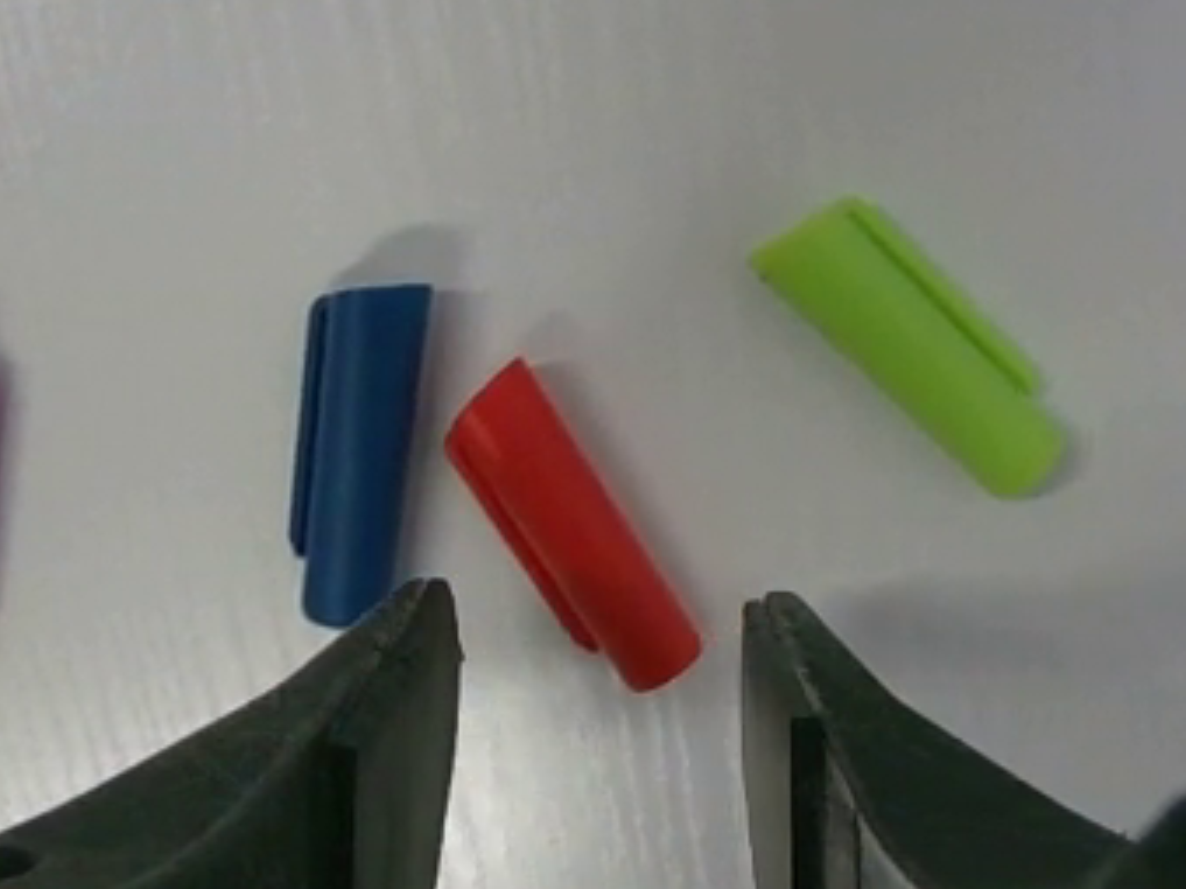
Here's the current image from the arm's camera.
The blue cap at <365, 334> lies at roughly 15.7 centimeters from the camera.
From the image, the width of the red cap at <512, 449> is estimated at 1.4 centimeters.
The light green cap at <848, 267> lies at roughly 15.6 centimeters from the camera.
The red cap at <512, 449> is at a depth of 16.1 centimeters.
To fit around the light green cap at <848, 267>, the fingers should spread 1.5 centimeters.
Measured end to end, the blue cap at <365, 334> is approximately 4.0 centimeters.
Measured across, the blue cap at <365, 334> comes to 1.3 centimeters.
